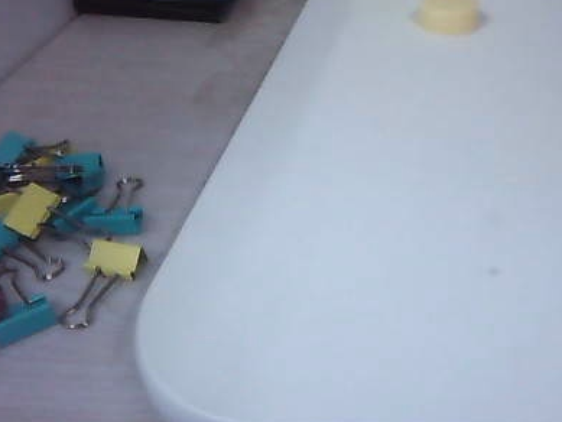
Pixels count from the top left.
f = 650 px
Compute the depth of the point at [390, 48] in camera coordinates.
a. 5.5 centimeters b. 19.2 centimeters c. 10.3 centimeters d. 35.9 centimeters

d

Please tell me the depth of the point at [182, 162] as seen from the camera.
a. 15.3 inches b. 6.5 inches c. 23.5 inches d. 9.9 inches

a

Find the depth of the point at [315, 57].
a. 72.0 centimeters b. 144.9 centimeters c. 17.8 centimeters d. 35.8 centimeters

d

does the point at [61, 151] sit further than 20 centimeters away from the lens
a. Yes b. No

a

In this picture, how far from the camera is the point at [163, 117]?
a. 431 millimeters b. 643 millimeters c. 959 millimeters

a

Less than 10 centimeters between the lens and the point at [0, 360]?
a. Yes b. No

b

